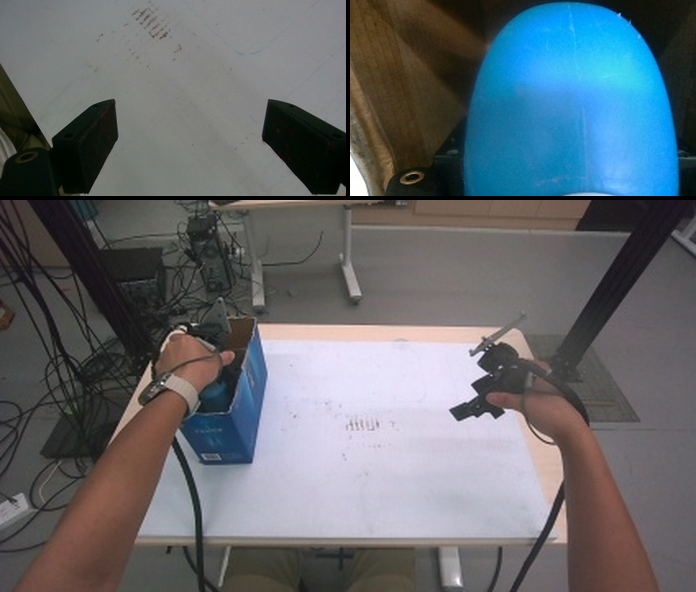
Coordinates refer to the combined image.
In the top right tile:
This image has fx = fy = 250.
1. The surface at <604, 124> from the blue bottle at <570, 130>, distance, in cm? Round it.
about 1 cm
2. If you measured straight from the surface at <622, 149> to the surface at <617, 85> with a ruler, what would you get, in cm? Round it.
about 2 cm
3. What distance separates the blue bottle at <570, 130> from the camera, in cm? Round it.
about 7 cm
